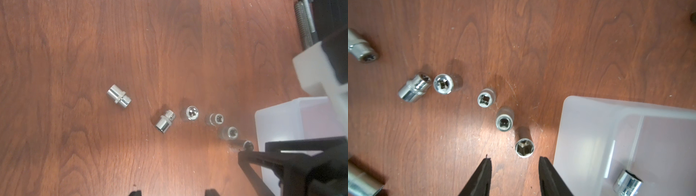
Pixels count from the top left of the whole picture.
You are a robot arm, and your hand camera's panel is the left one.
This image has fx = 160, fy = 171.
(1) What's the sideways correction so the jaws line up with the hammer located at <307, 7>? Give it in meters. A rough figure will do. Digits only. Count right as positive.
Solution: 0.26
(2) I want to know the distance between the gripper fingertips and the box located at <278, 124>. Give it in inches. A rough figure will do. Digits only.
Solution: 7
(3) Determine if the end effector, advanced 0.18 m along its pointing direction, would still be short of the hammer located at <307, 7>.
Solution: Yes.
